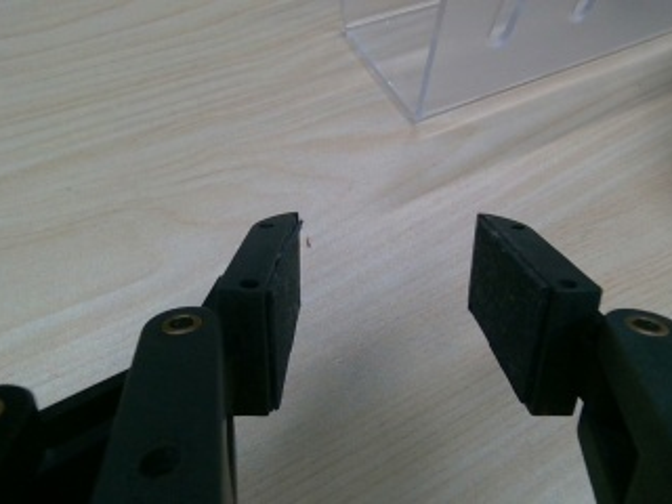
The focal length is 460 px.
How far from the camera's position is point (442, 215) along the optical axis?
16.9cm

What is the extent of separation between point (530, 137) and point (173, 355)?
0.569 feet

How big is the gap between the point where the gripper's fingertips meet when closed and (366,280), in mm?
45

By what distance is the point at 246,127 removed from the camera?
18.8 centimetres

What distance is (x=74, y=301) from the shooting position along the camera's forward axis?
0.490 ft

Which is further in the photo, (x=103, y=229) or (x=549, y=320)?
(x=103, y=229)

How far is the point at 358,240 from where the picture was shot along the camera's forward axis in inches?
6.40

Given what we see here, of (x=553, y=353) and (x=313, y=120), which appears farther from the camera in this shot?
(x=313, y=120)

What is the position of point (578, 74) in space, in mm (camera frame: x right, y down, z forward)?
(115, -84, 209)

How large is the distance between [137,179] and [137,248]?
1.19 inches

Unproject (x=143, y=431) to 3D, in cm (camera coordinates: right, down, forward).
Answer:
(-2.3, 2.1, 5.5)

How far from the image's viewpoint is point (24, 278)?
0.153 m

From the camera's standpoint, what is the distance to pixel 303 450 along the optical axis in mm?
128

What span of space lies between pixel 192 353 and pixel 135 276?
97mm

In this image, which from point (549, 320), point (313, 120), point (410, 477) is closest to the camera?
point (549, 320)

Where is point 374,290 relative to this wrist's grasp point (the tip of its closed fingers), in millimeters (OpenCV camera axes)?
(-2, 11, 42)

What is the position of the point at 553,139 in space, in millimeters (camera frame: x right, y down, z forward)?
(92, -48, 189)

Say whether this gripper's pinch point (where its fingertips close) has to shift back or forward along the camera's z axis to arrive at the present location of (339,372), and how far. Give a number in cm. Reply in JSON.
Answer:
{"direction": "forward", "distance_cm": 2.8}

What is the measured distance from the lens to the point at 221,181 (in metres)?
0.174

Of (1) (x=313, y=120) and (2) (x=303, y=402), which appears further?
(1) (x=313, y=120)

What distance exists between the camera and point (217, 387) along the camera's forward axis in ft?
0.204

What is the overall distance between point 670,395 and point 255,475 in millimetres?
105

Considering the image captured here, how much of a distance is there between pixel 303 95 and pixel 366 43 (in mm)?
45

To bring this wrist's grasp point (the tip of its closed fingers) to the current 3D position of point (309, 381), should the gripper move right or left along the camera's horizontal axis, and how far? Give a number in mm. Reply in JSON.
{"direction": "left", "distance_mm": 23}

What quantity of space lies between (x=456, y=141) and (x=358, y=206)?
0.176 feet

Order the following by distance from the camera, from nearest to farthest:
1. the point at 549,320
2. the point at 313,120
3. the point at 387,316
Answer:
the point at 549,320 → the point at 387,316 → the point at 313,120

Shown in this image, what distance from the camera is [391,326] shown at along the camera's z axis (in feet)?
0.482
